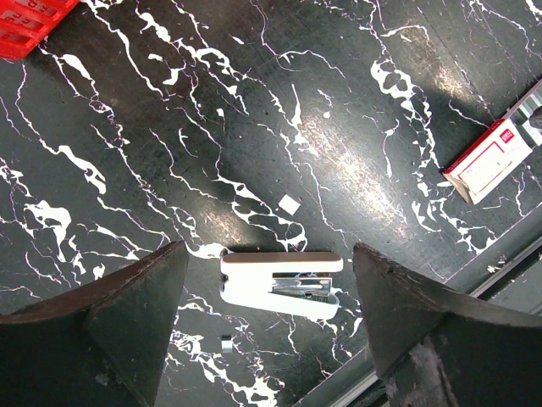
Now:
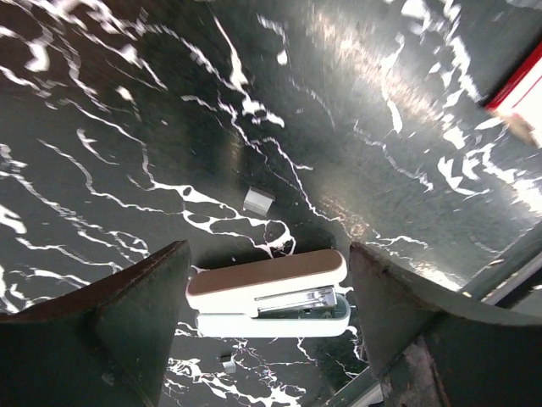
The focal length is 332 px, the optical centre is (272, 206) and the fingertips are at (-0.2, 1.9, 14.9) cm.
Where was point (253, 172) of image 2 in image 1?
[290, 183]
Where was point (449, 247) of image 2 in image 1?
[413, 268]
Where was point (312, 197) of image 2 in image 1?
[325, 211]
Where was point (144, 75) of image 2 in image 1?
[237, 104]
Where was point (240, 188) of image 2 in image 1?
[278, 193]
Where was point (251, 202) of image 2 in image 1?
[283, 205]
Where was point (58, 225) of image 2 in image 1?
[133, 193]
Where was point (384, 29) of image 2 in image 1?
[389, 112]
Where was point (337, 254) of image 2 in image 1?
[336, 255]
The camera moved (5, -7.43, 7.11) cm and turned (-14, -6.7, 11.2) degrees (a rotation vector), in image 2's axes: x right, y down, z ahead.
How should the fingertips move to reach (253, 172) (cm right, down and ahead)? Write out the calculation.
Same point in image 1: (290, 183)
Lens distortion: small
With the camera's turn undone = (290, 183) rotated by (14, 6.7, -11.2) degrees = (318, 91)
Shift in y = 91 - 172 = -81 px
Pixels from centre = 91 - 206 = -115 px
Depth = (focal length * move down - pixels from centre * move ahead) / shift = (332 * (-7.43) - (-115) * 7.11) / (-81) = (-2466.76 - (-817.65)) / (-81) = -1649.11 / (-81) = 20.4 cm
Right of the camera = (x - centre x) * depth / focal length = (253 - 272) * 20.4 / 332 = -1.2 cm
Down from the camera = (y - centre y) * depth / focal length = (172 - 206) * 20.4 / 332 = -2.1 cm
From the fingertips = (right, down, depth) - fingertips = (-1.2, -2.1, 20.4) - (-0.2, 1.9, 14.9) = (-1.0, -4.0, 5.5) cm
Is that point where the fingertips would close? no
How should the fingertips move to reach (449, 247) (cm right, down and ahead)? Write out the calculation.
Same point in image 1: (413, 268)
Lens distortion: small
With the camera's turn undone = (413, 268) rotated by (14, 6.7, -11.2) degrees = (462, 154)
Shift in y = 154 - 247 = -93 px
Pixels from centre = 154 - 206 = -52 px
Depth = (focal length * move down - pixels from centre * move ahead) / shift = (332 * (-7.43) - (-52) * 7.11) / (-93) = (-2466.76 - (-369.72)) / (-93) = -2097.04 / (-93) = 22.5 cm
Right of the camera: about 12.1 cm
Down from the camera: about 2.8 cm
From the fingertips = (right, down, depth) - fingertips = (12.1, 2.8, 22.5) - (-0.2, 1.9, 14.9) = (12.3, 0.9, 7.6) cm
Is that point where the fingertips would close? no
